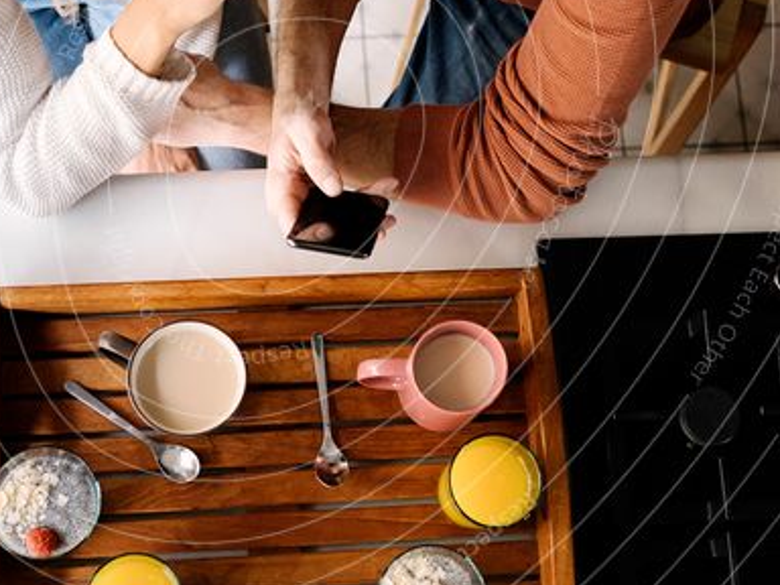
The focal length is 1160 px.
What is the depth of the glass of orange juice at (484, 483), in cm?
70.0
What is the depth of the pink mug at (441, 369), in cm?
72.4
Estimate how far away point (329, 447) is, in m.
0.730
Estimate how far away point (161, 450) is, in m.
0.723
